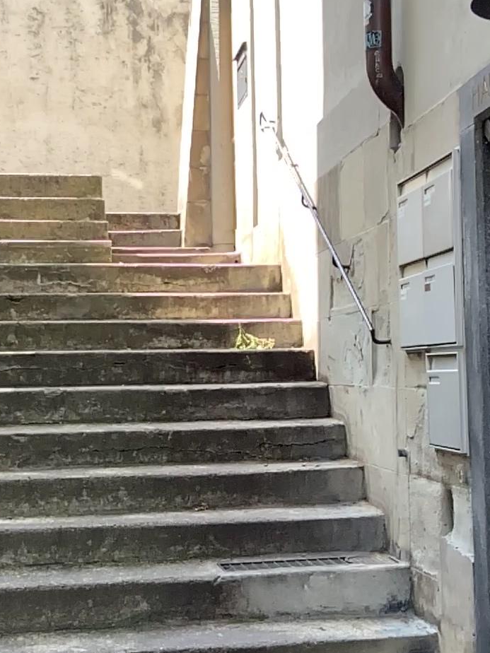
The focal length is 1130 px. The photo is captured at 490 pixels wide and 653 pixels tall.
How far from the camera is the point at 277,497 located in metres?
4.69

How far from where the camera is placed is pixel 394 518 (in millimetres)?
4350

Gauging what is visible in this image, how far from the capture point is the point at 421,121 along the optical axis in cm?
396

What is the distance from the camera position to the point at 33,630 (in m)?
3.80

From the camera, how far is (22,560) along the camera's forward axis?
4137 millimetres

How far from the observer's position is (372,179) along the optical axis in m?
4.59

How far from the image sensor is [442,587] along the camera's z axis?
12.6 ft

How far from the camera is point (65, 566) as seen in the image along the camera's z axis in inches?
163

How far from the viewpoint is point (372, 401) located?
15.4 feet
